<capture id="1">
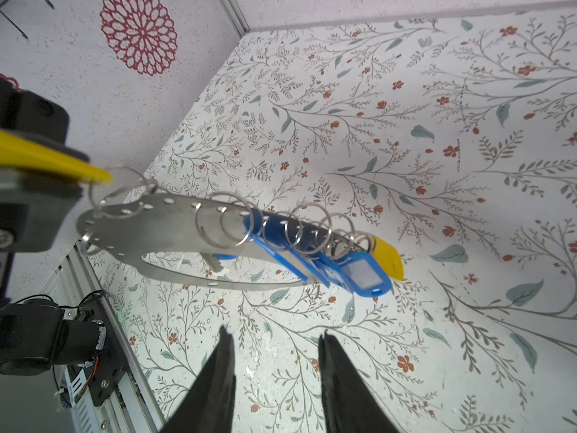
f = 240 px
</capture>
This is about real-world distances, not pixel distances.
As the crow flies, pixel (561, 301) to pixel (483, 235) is 72 millimetres.
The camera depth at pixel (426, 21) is 410 millimetres.
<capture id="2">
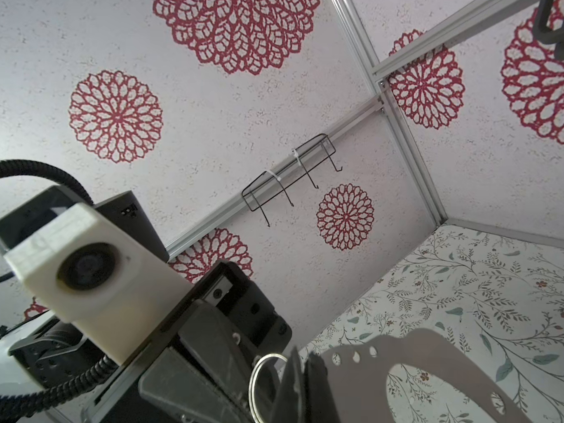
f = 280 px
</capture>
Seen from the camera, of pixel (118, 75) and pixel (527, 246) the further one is pixel (118, 75).
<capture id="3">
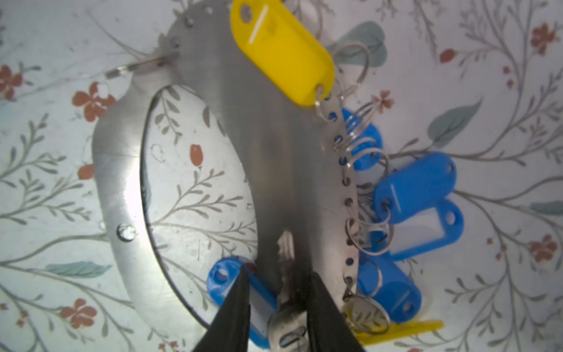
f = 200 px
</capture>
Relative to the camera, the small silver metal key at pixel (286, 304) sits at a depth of 96 millimetres.
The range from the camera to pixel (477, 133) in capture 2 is 539 millimetres.
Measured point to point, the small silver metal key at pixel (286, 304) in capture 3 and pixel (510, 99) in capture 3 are 150 millimetres apart.
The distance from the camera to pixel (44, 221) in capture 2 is 114 millimetres.
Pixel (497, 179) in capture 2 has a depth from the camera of 551 millimetres.
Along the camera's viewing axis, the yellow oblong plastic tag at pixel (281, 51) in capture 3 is 79 millimetres out.
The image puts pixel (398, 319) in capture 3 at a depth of 107 millimetres.
